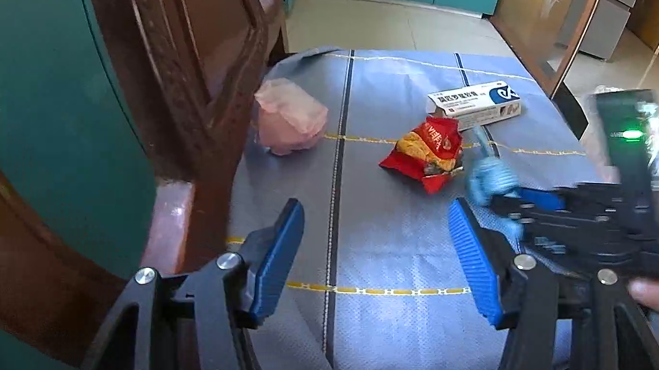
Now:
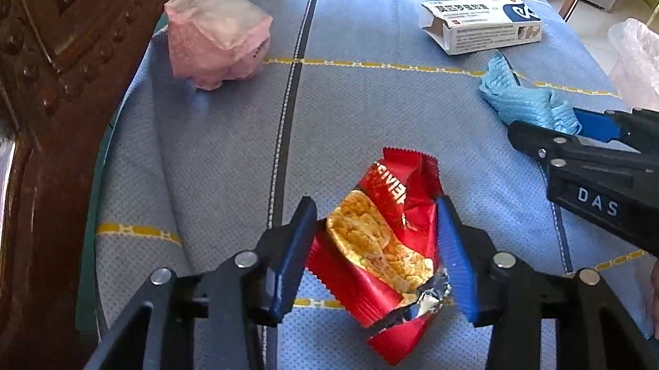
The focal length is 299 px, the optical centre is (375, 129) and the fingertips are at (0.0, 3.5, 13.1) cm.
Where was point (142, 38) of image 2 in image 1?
[245, 118]
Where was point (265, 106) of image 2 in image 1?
[320, 169]
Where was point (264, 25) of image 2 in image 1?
[323, 114]
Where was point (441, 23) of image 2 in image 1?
[441, 111]
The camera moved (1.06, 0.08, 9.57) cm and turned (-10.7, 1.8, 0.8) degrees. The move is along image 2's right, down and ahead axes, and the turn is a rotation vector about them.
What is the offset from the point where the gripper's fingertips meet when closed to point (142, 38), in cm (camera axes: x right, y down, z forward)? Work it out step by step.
Same point in image 1: (245, 118)
Lens distortion: too large to triangulate
Depth by eye ≈ 11.1 cm
Right of the camera ≈ -11.8 cm
Down from the camera ≈ -4.6 cm
Offset = (right, down, depth) − fingertips = (-11.8, -4.6, 11.1) − (0.0, 3.5, 13.1) = (-11.8, -8.1, -2.0) cm
Between the fingers? no
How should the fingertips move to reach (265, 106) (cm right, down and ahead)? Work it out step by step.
Same point in image 1: (320, 169)
Lens distortion: too large to triangulate
Depth by eye ≈ 17.8 cm
Right of the camera ≈ -6.9 cm
Down from the camera ≈ -1.4 cm
Offset = (right, down, depth) − fingertips = (-6.9, -1.4, 17.8) − (0.0, 3.5, 13.1) = (-6.9, -4.9, 4.7) cm
Between the fingers? no
